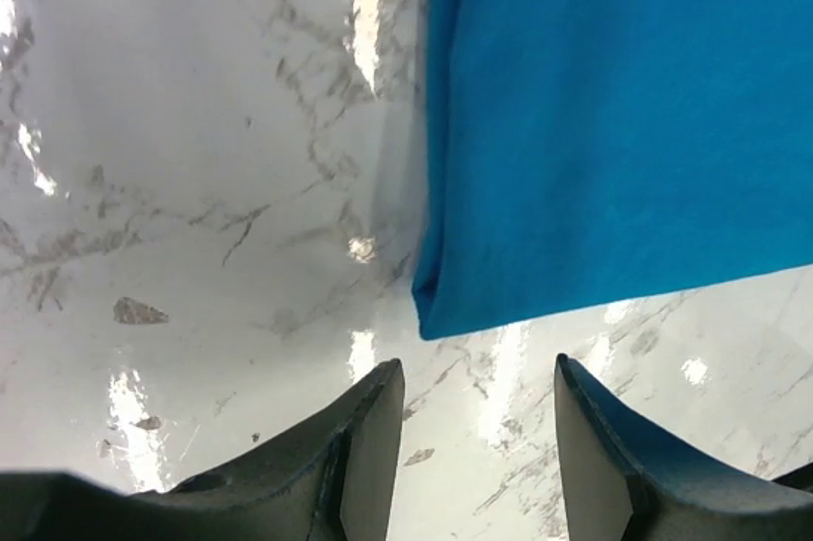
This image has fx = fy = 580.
Prompt: Is the blue cloth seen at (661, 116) left or right of the robot hand?
Response: right

Prompt: If the gripper moves 2.9 centimetres in the direction it points, is it still short of the blue cloth, or not? Return a boolean.
Response: true

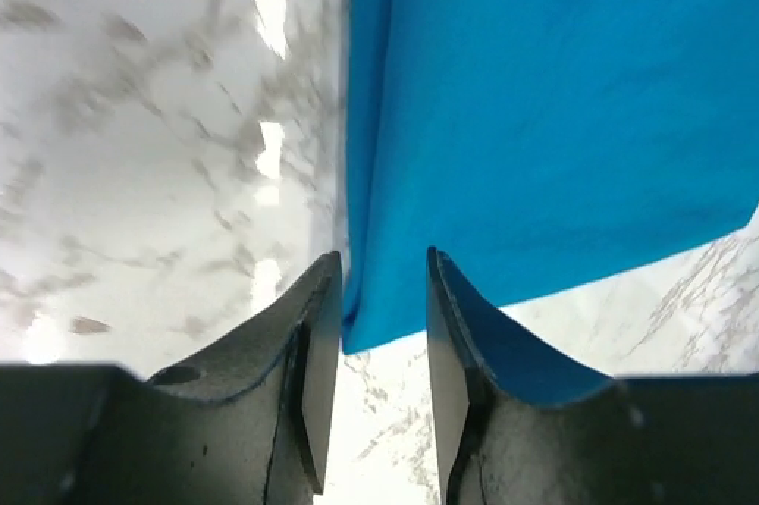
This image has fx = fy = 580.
Prompt: Is the blue fabric seen at (602, 22) left or right of the robot hand?
Response: right

Prompt: If the gripper moves 6 centimetres in the direction it points, is it still short of the blue fabric seen at (602, 22), or not? Return a boolean.
Response: true

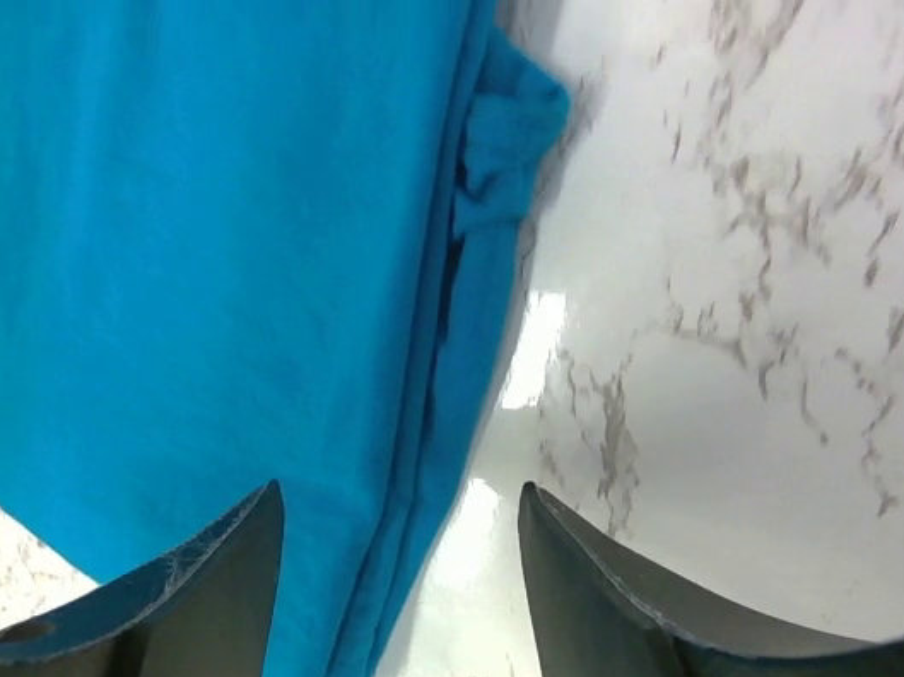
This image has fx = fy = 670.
Prompt: Is the blue cloth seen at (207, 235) left or right of the robot hand?
Response: left

Prompt: If the gripper moves 4 centimetres in the direction it points, is it still short of the blue cloth, or not? Return a boolean.
Response: true

